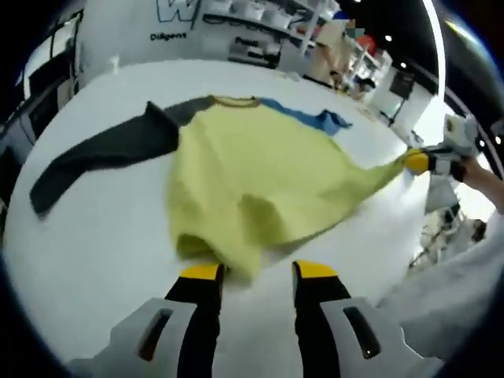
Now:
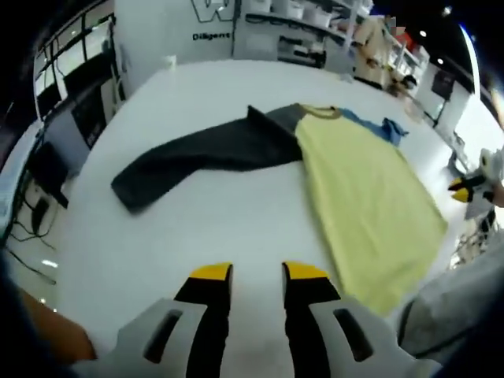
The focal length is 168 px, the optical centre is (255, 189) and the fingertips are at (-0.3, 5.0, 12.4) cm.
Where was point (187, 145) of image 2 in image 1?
[86, 147]
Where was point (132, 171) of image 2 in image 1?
[45, 177]
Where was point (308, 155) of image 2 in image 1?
[185, 145]
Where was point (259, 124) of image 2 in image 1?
[155, 119]
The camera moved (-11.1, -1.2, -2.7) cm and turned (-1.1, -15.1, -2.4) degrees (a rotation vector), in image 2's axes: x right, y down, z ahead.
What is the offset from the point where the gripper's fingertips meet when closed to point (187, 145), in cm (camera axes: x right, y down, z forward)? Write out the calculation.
Match in image 1: (86, 147)
Lens distortion: too large to triangulate
Depth ≈ 23.9 cm
Right of the camera ≈ -10.6 cm
Down from the camera ≈ -6.9 cm
Offset = (right, down, depth) - fingertips = (-10.6, -6.9, 23.9) - (-0.3, 5.0, 12.4) = (-10.3, -11.9, 11.5) cm
If I closed now, would that point be between the fingertips? no
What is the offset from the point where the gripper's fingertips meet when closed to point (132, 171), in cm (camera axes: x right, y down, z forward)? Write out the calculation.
Match in image 1: (45, 177)
Lens distortion: too large to triangulate
Depth ≈ 20.5 cm
Right of the camera ≈ -18.9 cm
Down from the camera ≈ -2.8 cm
Offset = (right, down, depth) - fingertips = (-18.9, -2.8, 20.5) - (-0.3, 5.0, 12.4) = (-18.6, -7.8, 8.1) cm
If I closed now, would that point be between the fingertips? no
